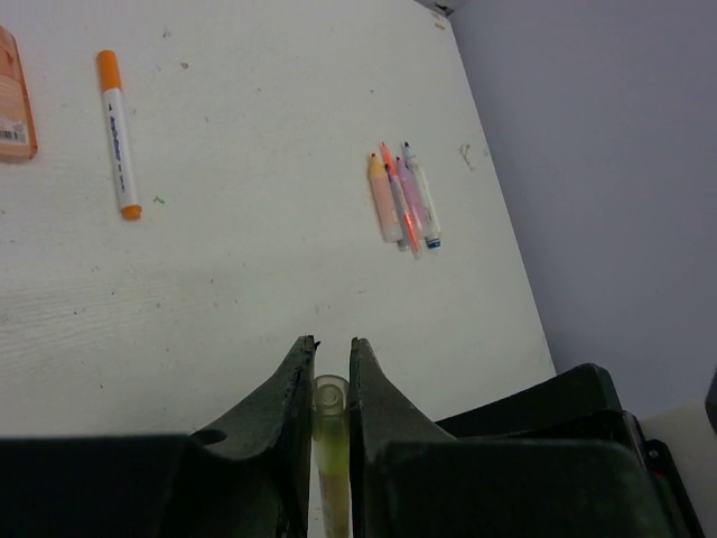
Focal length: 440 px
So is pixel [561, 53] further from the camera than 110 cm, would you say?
Nope.

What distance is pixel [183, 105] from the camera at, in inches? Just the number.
13.7

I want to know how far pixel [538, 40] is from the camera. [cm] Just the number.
72.5

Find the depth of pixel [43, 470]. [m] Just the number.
0.031

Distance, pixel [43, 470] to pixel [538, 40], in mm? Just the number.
861

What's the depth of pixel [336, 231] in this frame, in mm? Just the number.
437

